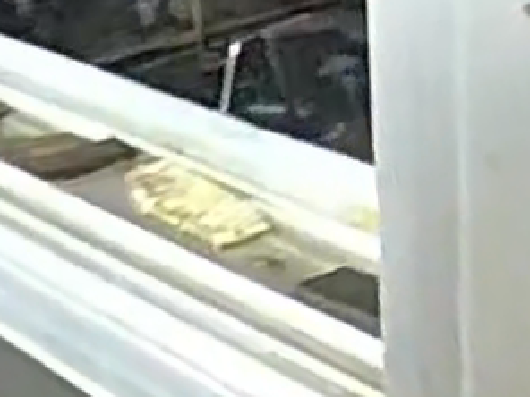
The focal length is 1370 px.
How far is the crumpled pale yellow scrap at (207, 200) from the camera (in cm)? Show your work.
Endpoints: (129, 170), (254, 242)
Physical size ~ 4.8 cm
Size in the image = sqrt((254 - 129)**2 + (242 - 170)**2) = 144 px
Depth = focal length * physical size / size in the image = 1370 * 4.8 / 144 = 45.7 cm
